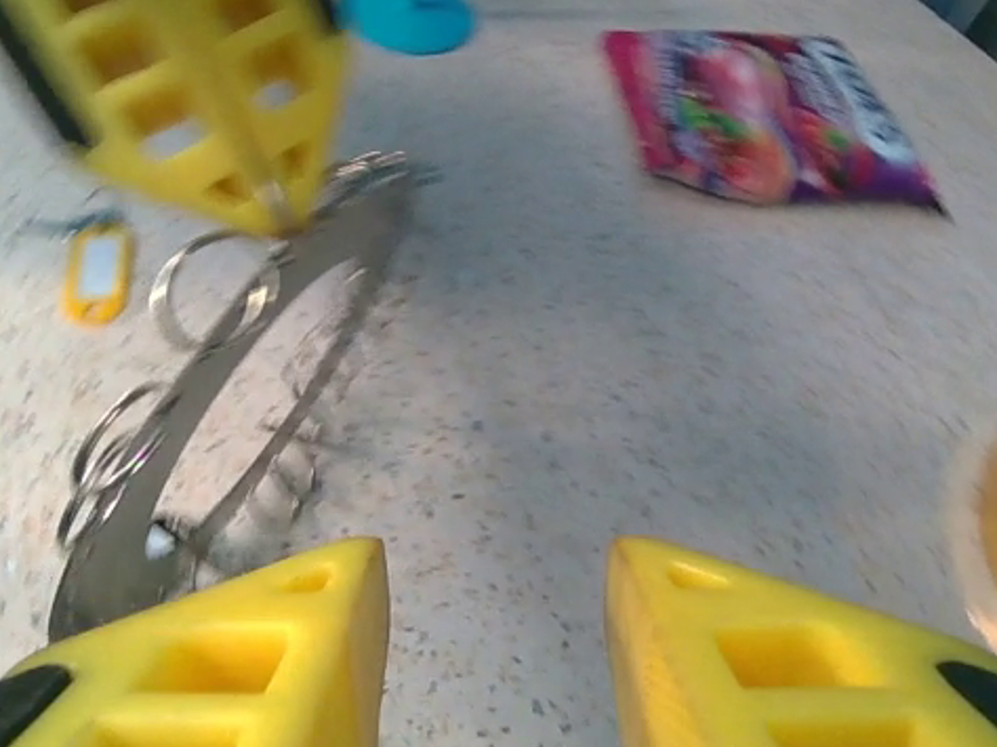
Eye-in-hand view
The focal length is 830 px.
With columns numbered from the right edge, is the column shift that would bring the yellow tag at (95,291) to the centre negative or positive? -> Negative.
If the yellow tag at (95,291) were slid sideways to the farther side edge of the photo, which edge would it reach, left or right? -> Right.
